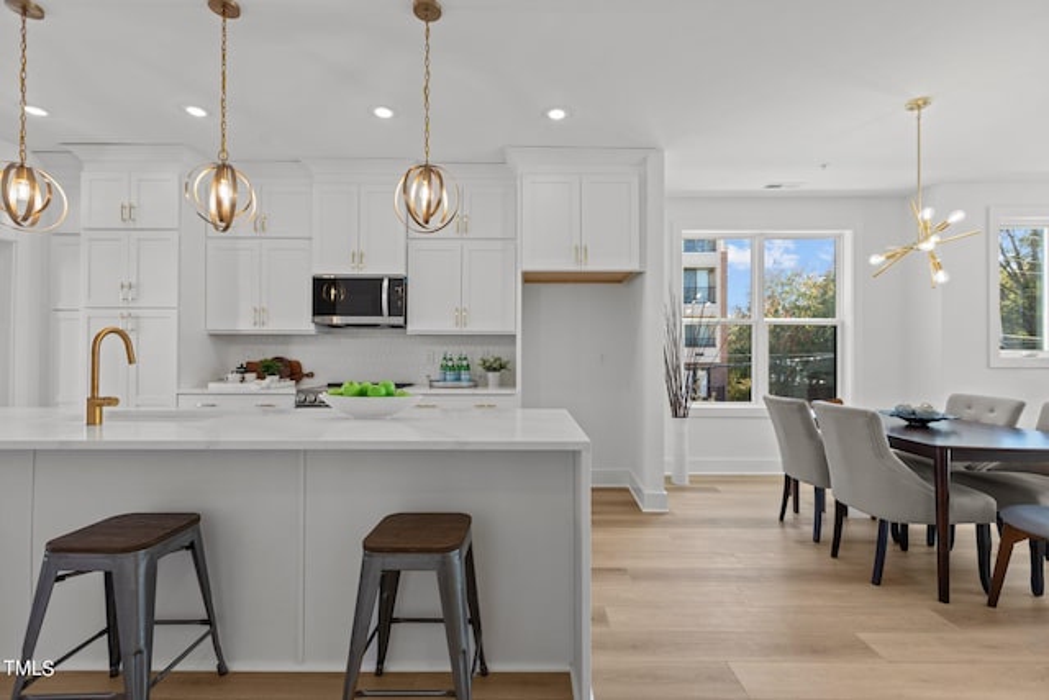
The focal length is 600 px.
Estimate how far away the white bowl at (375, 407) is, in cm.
237.1
